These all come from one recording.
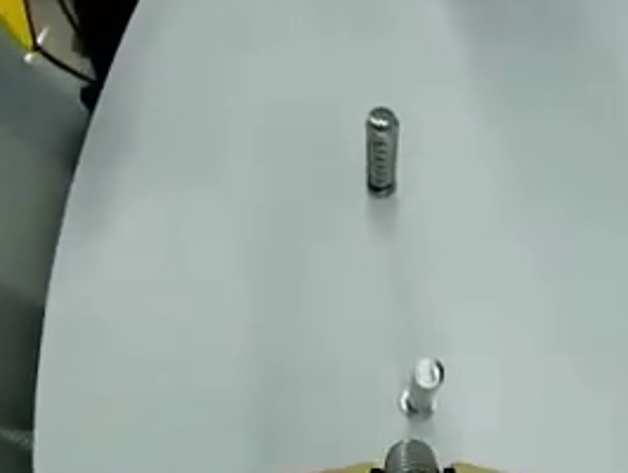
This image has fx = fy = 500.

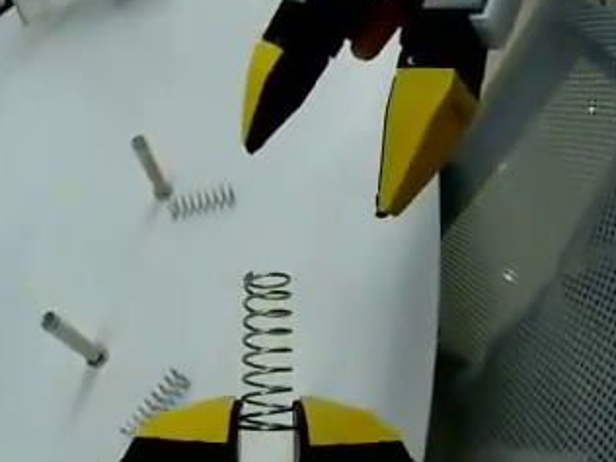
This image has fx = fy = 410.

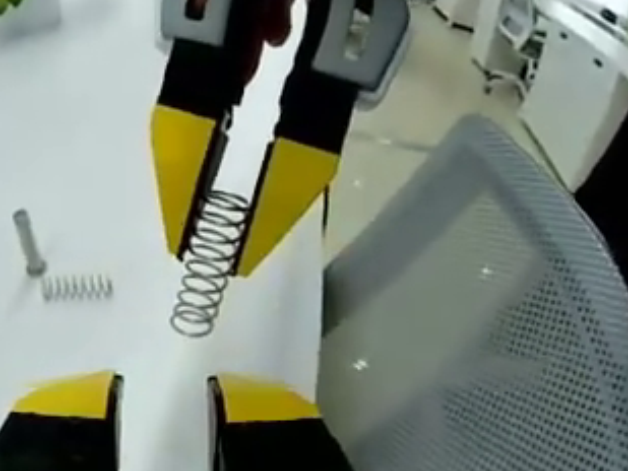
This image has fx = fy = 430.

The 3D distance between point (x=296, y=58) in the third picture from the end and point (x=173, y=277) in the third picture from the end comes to 17.9 cm.
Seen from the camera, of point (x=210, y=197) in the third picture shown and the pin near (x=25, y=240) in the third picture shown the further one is the pin near (x=25, y=240) in the third picture shown.
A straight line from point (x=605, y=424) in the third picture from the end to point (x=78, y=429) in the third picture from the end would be 26.7 cm long.
